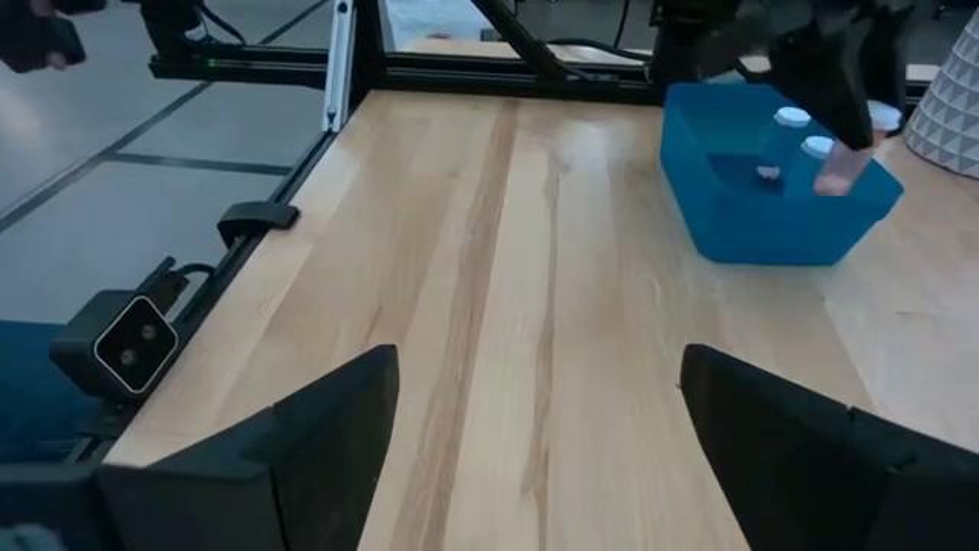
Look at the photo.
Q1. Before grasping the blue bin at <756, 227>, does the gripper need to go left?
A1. No

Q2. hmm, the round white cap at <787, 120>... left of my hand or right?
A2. Right

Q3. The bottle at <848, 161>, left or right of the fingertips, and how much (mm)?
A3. 235 millimeters right

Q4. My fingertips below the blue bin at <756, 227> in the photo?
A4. Yes

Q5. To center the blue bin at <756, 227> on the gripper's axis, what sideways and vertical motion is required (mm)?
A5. 172 millimeters right, 32 millimeters down

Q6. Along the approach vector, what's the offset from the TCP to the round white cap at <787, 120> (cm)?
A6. Approximately 33.8 centimeters

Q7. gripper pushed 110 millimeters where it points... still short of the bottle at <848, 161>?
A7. Yes

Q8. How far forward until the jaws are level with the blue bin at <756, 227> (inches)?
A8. Approximately 9.4 inches

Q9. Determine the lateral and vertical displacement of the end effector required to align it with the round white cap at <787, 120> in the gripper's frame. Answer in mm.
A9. 237 millimeters right, 35 millimeters up

